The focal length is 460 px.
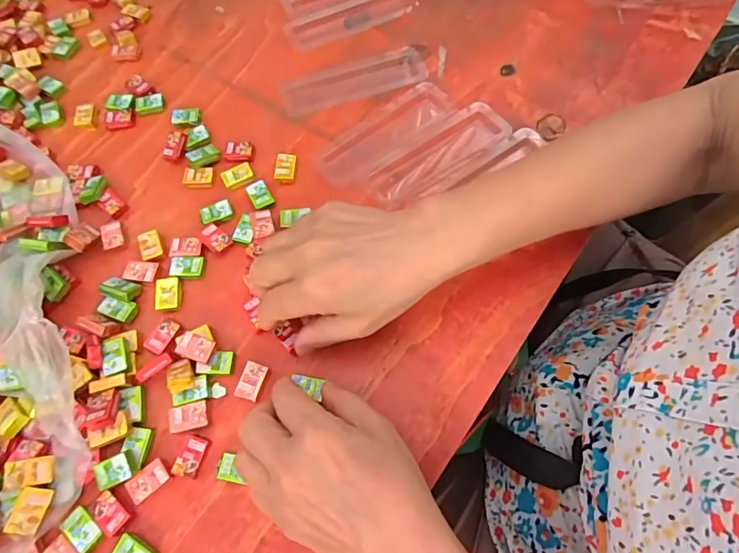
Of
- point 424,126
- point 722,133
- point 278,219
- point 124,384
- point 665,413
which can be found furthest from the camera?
point 424,126

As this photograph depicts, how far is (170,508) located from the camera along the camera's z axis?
0.965 feet

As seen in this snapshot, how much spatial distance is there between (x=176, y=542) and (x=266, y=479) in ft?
0.314

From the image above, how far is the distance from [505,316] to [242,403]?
19.9 cm

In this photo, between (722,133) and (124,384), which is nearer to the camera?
(722,133)

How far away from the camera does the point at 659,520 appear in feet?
0.679

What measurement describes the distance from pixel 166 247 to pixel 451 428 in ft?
0.856

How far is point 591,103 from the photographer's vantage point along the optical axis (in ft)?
1.359

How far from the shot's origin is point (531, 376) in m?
0.374

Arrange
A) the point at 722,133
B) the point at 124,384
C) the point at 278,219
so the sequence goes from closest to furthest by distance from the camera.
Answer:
1. the point at 722,133
2. the point at 124,384
3. the point at 278,219

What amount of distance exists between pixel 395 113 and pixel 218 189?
0.173 meters

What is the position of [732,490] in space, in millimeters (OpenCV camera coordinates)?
(143, 85, 180)

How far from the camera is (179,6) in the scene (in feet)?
1.638

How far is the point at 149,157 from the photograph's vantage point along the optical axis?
415mm

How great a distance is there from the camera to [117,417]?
0.305 meters

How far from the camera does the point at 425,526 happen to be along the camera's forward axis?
0.231m

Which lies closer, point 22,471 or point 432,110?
point 22,471

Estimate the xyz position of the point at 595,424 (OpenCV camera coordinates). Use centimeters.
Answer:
(14.2, 9.3, 28.7)

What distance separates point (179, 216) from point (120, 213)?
2.06 inches

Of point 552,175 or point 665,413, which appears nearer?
point 665,413

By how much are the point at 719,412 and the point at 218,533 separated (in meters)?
0.285

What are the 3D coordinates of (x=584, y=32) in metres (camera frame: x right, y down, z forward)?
(0.212, -0.241, 0.451)

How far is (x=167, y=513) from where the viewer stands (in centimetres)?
29.3
